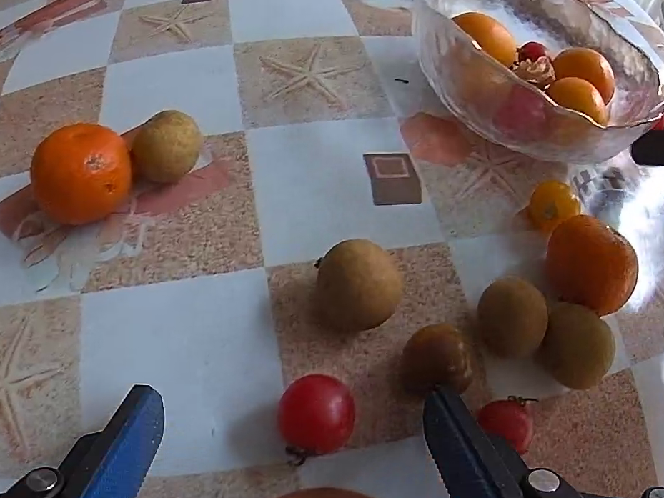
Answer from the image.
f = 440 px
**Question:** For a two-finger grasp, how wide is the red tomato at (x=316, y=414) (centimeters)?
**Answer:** Approximately 2.1 centimeters.

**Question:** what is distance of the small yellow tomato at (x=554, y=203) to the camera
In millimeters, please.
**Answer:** The depth is 144 millimeters.

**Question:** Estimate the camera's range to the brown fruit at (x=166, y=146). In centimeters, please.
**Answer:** 14.6 centimeters or so.

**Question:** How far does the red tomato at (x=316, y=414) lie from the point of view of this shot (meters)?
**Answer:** 0.110 meters.

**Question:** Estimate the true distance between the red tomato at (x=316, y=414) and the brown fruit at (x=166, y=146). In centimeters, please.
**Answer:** Around 10.2 centimeters.

